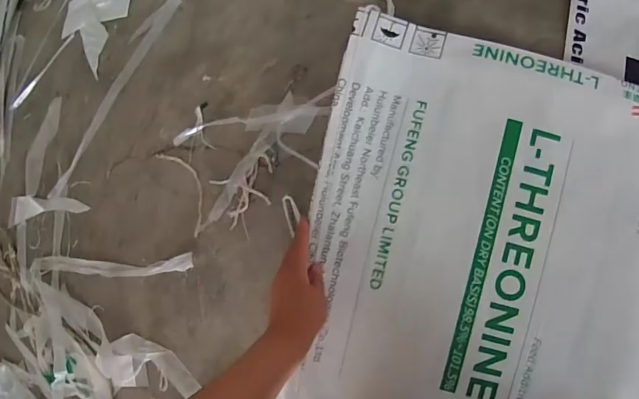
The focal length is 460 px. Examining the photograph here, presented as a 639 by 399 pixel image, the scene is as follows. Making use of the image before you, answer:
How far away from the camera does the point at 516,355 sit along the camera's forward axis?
20.15 inches

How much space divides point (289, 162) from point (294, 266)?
184 millimetres

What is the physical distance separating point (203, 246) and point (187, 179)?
0.370ft

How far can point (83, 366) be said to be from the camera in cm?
73.5

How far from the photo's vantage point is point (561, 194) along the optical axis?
1.714 ft

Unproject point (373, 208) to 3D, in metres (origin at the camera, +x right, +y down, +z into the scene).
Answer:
(0.070, 0.012, 0.585)

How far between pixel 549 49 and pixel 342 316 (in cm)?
47.3

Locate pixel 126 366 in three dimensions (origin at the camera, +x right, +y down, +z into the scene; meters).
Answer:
(-0.347, 0.262, 0.703)

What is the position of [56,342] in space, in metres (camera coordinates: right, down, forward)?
(-0.513, 0.227, 0.729)

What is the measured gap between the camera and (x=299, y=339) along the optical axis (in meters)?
0.500

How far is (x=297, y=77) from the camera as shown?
2.304 ft

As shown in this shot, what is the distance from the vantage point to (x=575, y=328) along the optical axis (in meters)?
0.492

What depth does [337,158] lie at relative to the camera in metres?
0.587

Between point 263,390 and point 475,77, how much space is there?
46.2 cm

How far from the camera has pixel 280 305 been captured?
0.503 metres

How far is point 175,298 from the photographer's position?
69.9 cm

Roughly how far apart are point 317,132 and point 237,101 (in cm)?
15.8
